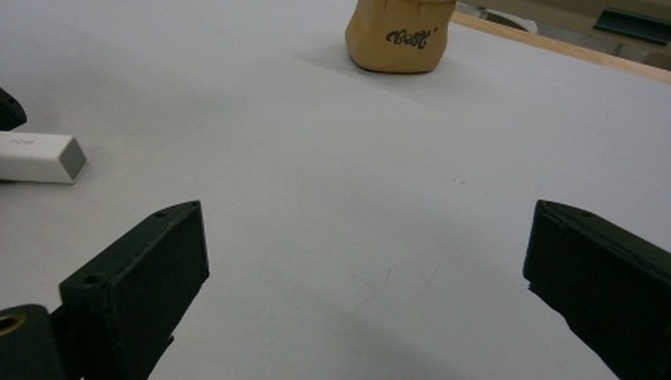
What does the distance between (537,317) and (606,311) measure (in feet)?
0.312

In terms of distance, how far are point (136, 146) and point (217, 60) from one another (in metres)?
0.109

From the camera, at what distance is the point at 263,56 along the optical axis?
0.945ft

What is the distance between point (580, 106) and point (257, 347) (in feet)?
0.979

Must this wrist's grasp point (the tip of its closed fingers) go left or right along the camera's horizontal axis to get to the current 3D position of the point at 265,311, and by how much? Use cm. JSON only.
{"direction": "left", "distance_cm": 3.8}

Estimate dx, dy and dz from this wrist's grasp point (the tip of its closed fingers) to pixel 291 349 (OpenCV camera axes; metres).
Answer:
(-0.026, 0.056, 0.023)

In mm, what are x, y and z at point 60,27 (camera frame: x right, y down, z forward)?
(-234, -139, 292)

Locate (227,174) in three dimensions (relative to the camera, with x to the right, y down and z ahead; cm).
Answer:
(-6.1, -0.8, 19.4)

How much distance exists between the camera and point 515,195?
20.3 centimetres

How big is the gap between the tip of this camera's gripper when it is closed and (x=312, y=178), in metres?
0.089

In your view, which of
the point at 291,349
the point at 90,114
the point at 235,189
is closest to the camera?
the point at 291,349

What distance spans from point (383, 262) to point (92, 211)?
0.480ft

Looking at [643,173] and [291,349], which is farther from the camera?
[643,173]

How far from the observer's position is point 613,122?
26.5cm

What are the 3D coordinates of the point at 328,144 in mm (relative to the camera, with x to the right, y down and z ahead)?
(-4, -28, 219)

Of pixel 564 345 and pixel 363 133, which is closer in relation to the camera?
pixel 564 345

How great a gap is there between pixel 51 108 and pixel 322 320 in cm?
22.1

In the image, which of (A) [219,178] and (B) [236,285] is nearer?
(B) [236,285]

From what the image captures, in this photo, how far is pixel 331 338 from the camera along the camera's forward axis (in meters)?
0.139

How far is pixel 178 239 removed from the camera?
7.7 centimetres

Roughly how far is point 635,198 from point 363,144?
0.170 m

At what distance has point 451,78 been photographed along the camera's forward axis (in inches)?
11.36

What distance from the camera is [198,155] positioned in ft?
0.663

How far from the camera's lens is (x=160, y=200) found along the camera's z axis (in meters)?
0.179

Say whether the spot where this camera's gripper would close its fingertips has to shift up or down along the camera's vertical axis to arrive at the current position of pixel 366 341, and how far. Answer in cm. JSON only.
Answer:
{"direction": "down", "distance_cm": 5.5}

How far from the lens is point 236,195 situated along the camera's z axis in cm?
18.5

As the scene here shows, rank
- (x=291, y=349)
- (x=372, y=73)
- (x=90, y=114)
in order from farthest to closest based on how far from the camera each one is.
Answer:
(x=372, y=73), (x=90, y=114), (x=291, y=349)
